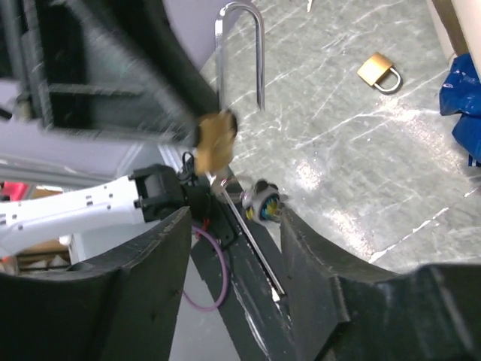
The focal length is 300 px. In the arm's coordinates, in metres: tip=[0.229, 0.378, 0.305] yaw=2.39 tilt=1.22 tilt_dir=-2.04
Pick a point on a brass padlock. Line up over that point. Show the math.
Brass padlock: pixel (378, 65)
Going straight down, the gripper lands at: (385, 237)
Offset right in the picture: about 0.020 m, ignoring height (the point only appears left of the landing spot because of the viewpoint)
Offset up in the picture: about 0.224 m
Picture right, in the arm's axes = (cos(yaw), sin(yaw)) = (cos(2.39), sin(2.39)) = (-0.731, 0.683)
Picture up, in the arm's axes = (-sin(yaw), cos(yaw)) = (-0.683, -0.731)
Move = offset right * picture right + offset up * picture up = 0.020 * (-0.731, 0.683) + 0.224 * (-0.683, -0.731) = (-0.168, -0.150) m
New position = tip + move = (0.229, 0.378) + (-0.168, -0.150) = (0.061, 0.228) m
Length of the move = sqrt((-0.168)^2 + (-0.150)^2) = 0.225 m
Lined up already (within 0.02 m)? 0.225 >= 0.02, so no
